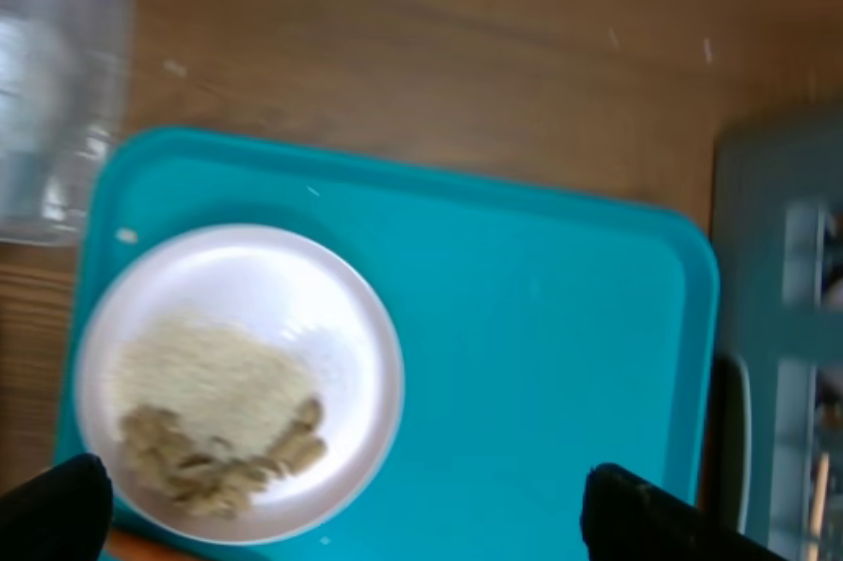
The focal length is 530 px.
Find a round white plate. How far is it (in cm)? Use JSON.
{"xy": [251, 277], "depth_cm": 32.3}
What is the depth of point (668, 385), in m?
0.373
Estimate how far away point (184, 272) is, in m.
0.317
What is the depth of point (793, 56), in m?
0.391
